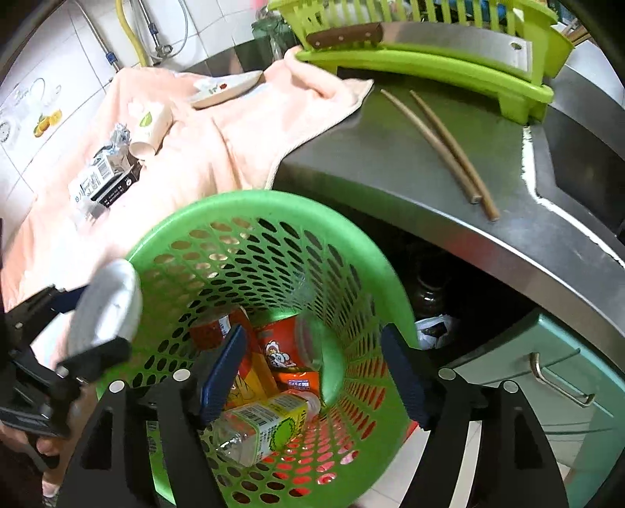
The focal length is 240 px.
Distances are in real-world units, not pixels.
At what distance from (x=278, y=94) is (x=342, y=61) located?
0.360 ft

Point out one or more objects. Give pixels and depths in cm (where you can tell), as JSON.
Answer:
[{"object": "lid", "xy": [106, 309]}, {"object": "clear cup", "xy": [309, 340]}, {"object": "cabinet handle", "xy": [553, 385]}, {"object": "green dish rack", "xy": [430, 51]}, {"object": "yellow label", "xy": [262, 426], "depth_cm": 18.2}]

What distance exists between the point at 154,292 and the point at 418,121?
12.45 inches

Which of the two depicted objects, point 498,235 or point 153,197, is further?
point 153,197

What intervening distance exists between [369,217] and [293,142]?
0.099m

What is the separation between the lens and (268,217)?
19.9 centimetres

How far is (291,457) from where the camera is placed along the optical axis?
0.594ft

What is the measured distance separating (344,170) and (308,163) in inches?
1.33

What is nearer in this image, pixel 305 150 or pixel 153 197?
pixel 305 150

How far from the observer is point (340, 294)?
0.755 feet

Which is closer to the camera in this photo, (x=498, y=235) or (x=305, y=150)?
(x=498, y=235)

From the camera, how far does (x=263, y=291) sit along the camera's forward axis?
32.3 centimetres

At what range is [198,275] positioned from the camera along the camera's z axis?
252 millimetres

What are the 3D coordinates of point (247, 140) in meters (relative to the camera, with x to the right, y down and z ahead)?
(-0.067, -0.132, 0.222)

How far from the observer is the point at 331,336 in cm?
33.6

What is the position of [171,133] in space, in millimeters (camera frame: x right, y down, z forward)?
(-243, -229, 318)

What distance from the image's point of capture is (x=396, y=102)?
0.217 metres

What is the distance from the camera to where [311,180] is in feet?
0.622
